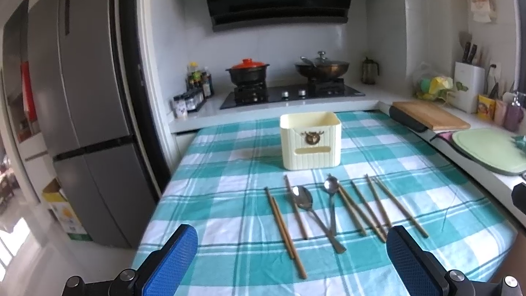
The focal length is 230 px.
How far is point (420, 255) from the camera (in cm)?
7.9
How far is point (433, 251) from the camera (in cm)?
33.9
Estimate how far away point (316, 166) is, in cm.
63.0
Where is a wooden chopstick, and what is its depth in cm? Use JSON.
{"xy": [405, 211], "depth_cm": 44.5}
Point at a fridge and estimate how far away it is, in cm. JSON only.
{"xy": [102, 186], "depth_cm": 98.2}
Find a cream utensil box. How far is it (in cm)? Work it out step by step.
Pixel: (309, 137)
Opposite edges: (281, 142), (340, 138)
Size in pixels = √((340 − 281)² + (142 − 138)²) = 59 px
True size ≈ 15.8 cm
Distance = focal length × true size / size in pixels = 230 × 15.8 / 59 = 61.6 cm
